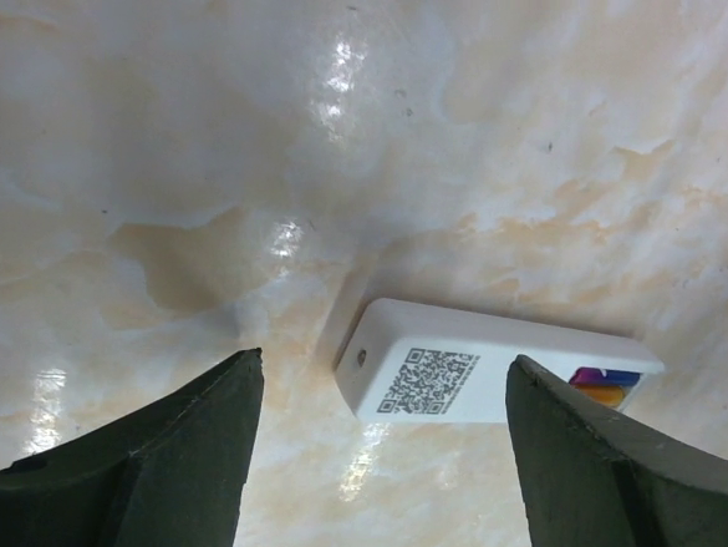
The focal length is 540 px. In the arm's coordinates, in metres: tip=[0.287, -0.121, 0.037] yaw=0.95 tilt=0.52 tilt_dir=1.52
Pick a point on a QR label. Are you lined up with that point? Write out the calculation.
QR label: pixel (434, 370)
Where the gripper would land: (358, 339)
Error right in the image ~ 0.022 m
Error up in the image ~ -0.011 m
Image right, in the arm's axes = (cos(yaw), sin(yaw)) = (cos(0.95), sin(0.95)) = (0.582, 0.813)
Image up, in the arm's axes = (-sin(yaw), cos(yaw)) = (-0.813, 0.582)
Move = error right * image right + error up * image up = 0.022 * (0.582, 0.813) + (-0.011) * (-0.813, 0.582) = (0.022, 0.011) m
Target = tip + move = (0.287, -0.121) + (0.022, 0.011) = (0.309, -0.110) m
Distance to move = sqrt(0.022**2 + 0.011**2) = 0.025 m
Lined up (within 0.02 m)? 0.025 >= 0.02, so no
